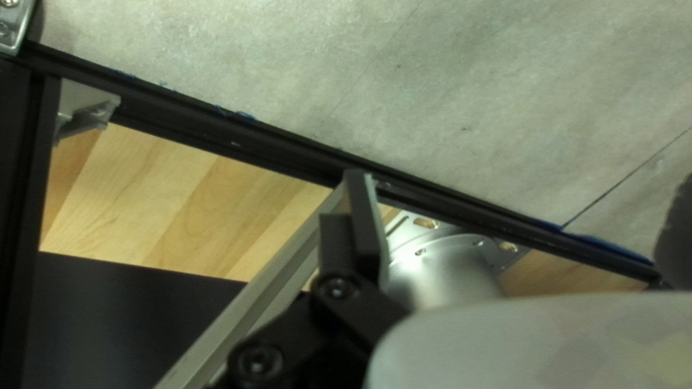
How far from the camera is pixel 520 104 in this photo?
37.8 centimetres

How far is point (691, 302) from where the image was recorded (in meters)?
0.087

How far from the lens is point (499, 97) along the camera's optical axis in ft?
1.198

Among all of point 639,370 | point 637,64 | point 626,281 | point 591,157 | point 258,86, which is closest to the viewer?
point 639,370

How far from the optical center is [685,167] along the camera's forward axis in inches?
20.32

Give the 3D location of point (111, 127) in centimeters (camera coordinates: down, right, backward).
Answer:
(-3.8, -13.3, -28.8)

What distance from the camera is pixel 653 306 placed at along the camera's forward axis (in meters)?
0.085

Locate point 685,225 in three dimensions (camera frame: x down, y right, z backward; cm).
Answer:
(0.8, 8.9, -15.0)

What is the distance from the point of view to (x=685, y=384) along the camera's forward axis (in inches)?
2.85

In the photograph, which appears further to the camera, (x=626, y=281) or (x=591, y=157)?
(x=626, y=281)

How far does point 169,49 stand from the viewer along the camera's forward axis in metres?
0.259

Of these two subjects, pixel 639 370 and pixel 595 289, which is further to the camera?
pixel 595 289

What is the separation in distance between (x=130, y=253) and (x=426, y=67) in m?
0.240

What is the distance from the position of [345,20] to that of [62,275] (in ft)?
0.968

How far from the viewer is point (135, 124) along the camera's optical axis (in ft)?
0.853

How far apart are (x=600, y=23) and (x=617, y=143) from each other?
14.2cm

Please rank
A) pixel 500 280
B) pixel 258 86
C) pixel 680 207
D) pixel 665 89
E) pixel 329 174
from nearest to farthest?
pixel 680 207
pixel 258 86
pixel 329 174
pixel 665 89
pixel 500 280

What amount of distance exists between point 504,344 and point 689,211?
0.328ft

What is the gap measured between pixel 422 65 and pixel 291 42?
86 mm

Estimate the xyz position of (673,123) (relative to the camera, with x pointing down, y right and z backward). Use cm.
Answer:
(-5.8, 26.4, -45.6)

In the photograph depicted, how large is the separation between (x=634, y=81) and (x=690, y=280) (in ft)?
0.971

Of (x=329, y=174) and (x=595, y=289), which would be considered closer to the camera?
(x=329, y=174)

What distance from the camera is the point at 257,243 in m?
0.411
